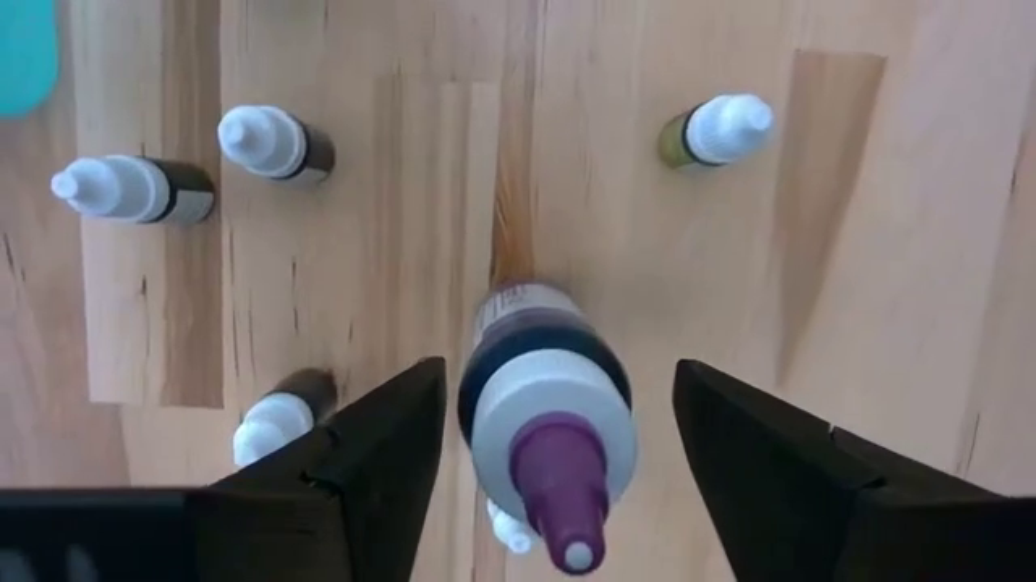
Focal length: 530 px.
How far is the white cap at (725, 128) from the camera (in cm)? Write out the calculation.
Actual span ≈ 2.1 cm
Edges: (690, 146), (769, 107)
Apparent span = √((769 - 690)² + (146 - 107)²) = 88 px
Depth = focal length × actual span / apparent span = 530 × 2.1 / 88 = 12.6 cm
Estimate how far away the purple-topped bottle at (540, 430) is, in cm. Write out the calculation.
Actual span ≈ 2.5 cm
Edges: (469, 440), (630, 418)
Apparent span = √((630 - 469)² + (440 - 418)²) = 162 px
Depth = focal length × actual span / apparent span = 530 × 2.5 / 162 = 8.2 cm
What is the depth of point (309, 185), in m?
0.167
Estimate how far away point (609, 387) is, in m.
0.084
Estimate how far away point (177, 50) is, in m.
0.161
